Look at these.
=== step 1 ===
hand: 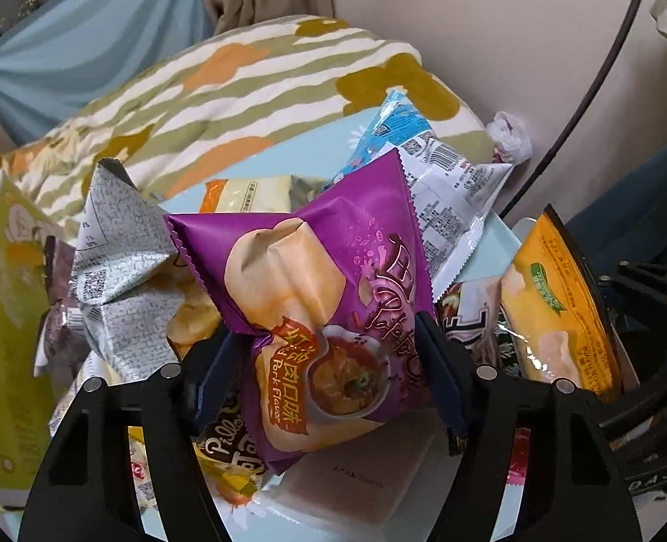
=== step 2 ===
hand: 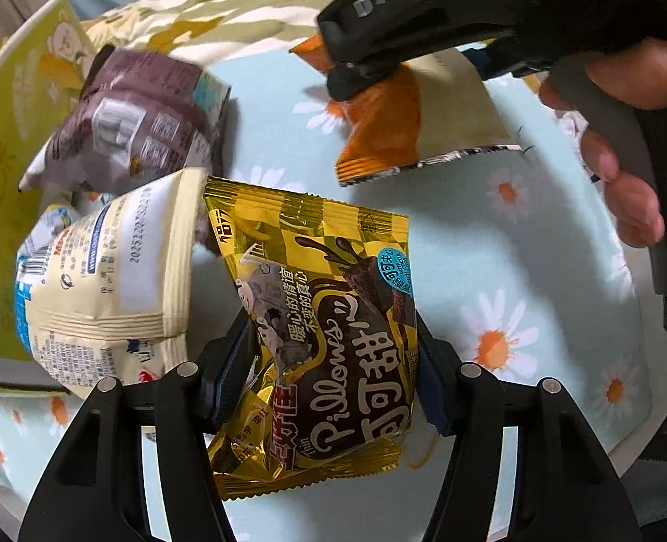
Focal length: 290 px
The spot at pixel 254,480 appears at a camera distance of 7.0 cm.
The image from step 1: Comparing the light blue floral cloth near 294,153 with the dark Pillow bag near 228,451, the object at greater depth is the light blue floral cloth.
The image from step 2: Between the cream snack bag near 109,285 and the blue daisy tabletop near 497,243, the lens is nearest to the cream snack bag.
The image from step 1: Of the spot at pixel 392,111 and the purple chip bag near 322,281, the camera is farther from the spot at pixel 392,111.
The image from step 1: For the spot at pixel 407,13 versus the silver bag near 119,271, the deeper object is the spot at pixel 407,13.
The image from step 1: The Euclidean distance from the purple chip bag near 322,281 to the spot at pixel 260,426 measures 6.4 cm.
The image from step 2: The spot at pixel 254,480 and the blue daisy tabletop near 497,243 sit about 16.2 cm from each other.
